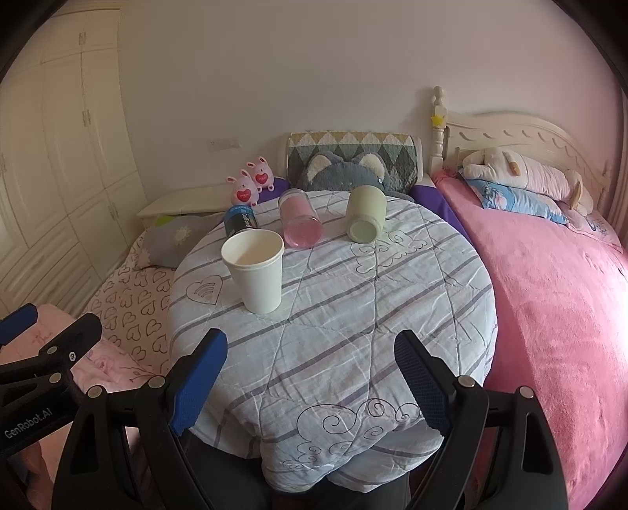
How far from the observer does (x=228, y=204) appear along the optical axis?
1304 millimetres

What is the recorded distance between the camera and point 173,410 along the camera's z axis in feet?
0.195

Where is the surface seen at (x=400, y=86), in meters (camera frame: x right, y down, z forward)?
(0.497, -0.994, 0.978)

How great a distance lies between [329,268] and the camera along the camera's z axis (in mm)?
384

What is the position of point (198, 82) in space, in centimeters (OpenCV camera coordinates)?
(-74.8, -125.1, 113.6)

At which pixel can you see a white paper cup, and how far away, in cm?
(257, 271), 26.3 cm

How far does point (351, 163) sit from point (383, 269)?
0.846 metres

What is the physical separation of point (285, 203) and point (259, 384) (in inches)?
13.13

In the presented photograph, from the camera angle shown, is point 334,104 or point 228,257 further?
point 334,104

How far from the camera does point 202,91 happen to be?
3.872 feet

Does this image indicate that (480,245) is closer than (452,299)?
No

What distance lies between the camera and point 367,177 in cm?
103.4

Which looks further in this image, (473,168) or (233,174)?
(233,174)

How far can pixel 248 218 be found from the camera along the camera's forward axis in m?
0.418

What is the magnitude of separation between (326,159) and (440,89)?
779 mm

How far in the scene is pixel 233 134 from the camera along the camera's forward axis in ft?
4.477

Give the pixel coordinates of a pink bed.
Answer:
(550,283)

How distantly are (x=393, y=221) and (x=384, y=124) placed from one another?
1.000 metres

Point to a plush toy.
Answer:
(522, 173)

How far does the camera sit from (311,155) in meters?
1.160

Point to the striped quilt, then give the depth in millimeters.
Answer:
[353, 306], 317 millimeters
